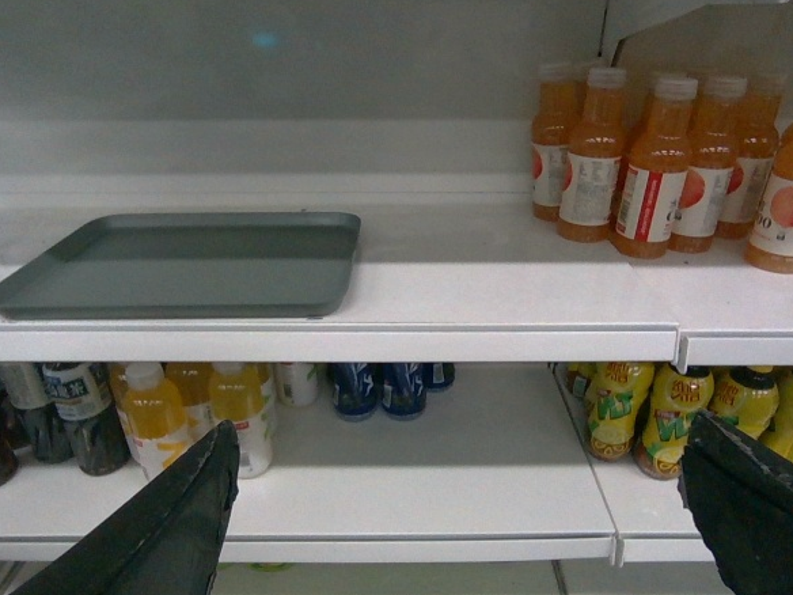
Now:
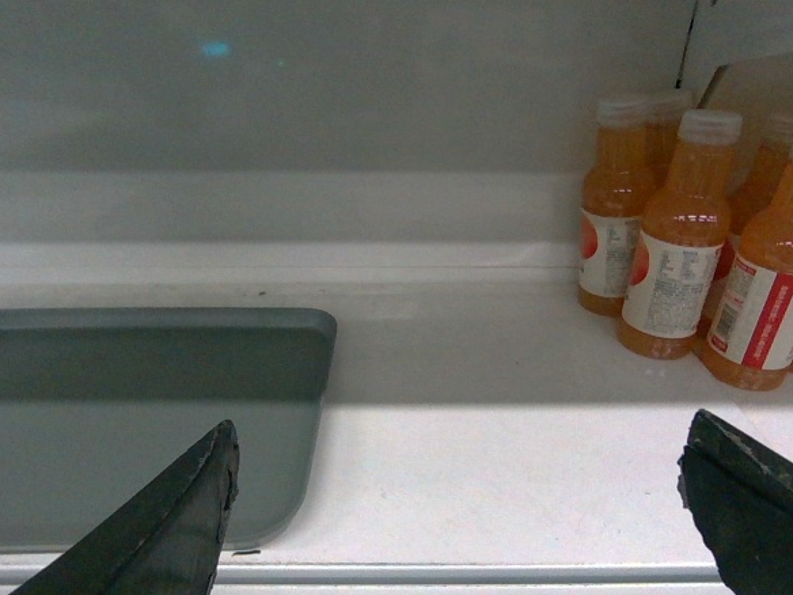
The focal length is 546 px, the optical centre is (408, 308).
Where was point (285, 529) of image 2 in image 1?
[336, 309]
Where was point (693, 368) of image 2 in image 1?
[606, 248]
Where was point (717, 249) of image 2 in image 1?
[616, 160]
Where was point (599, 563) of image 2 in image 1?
[522, 322]
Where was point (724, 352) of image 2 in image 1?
[623, 232]
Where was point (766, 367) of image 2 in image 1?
[649, 240]
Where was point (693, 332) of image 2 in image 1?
[605, 222]
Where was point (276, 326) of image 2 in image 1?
[317, 225]
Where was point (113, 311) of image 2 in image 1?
[201, 216]
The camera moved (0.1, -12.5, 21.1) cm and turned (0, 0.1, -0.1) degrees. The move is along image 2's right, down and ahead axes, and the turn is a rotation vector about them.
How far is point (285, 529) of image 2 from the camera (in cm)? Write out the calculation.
Match in image 1: (336, 309)
Lens distortion: small
Without the rotation = (336, 309) rotated by (0, -0.1, 0.1) degrees = (335, 309)
Disparity in y = 309 - 529 = -220 px
Pixels from centre = 309 - 308 = 1 px
Depth = (focal length · move down - pixels from centre · move ahead) / disparity = (546 · (-12.5) - 1 · 21.1) / (-220) = (-6825 - 21.1) / (-220) = -6846.1 / (-220) = 31.1 cm
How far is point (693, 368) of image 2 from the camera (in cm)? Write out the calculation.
Match in image 1: (606, 248)
Lens distortion: small
Without the rotation = (606, 248) rotated by (0, -0.1, 0.1) degrees = (605, 248)
Disparity in y = 248 - 368 = -120 px
Pixels from centre = 248 - 308 = -60 px
Depth = (focal length · move down - pixels from centre · move ahead) / disparity = (546 · (-12.5) - (-60) · 21.1) / (-120) = (-6825 - (-1266)) / (-120) = -5559 / (-120) = 46.3 cm
